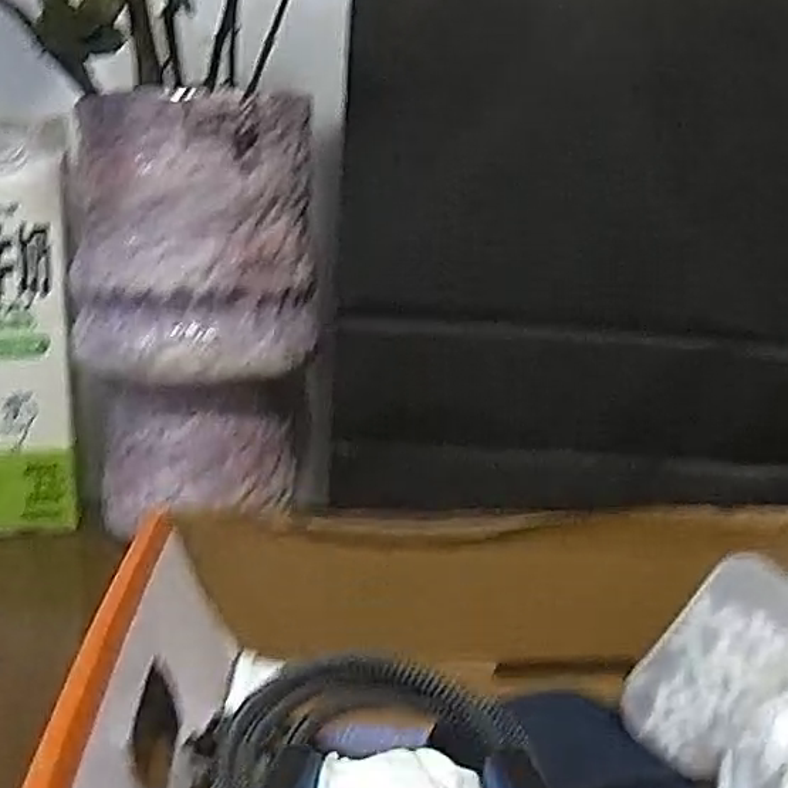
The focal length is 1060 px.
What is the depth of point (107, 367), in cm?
52.1
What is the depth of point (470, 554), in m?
0.416
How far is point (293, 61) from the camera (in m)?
0.581
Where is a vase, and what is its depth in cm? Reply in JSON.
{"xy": [189, 188], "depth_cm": 48.8}
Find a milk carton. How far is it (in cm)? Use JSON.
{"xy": [0, 239], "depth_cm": 53.0}
